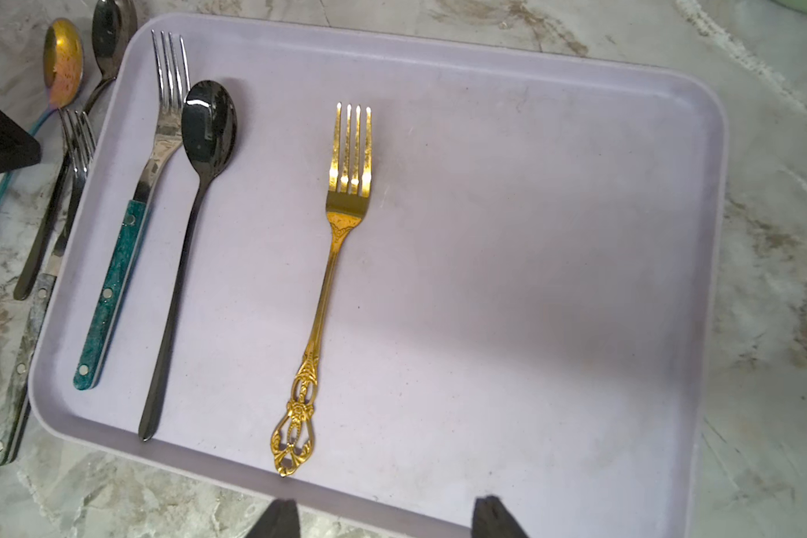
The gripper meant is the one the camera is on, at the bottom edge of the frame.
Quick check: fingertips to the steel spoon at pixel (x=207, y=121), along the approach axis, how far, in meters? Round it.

0.20 m more.

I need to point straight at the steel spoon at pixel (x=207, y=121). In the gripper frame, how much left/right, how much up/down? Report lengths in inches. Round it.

The gripper should go 4 in left and 3 in up.

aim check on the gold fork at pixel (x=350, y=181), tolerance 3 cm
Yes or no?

no

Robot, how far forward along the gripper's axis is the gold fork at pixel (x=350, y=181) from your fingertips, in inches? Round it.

About 7 in along the axis.

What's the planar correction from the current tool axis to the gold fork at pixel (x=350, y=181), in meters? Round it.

To center the gold fork at pixel (x=350, y=181) on the tool axis, the gripper moves 0.02 m left and 0.04 m up.

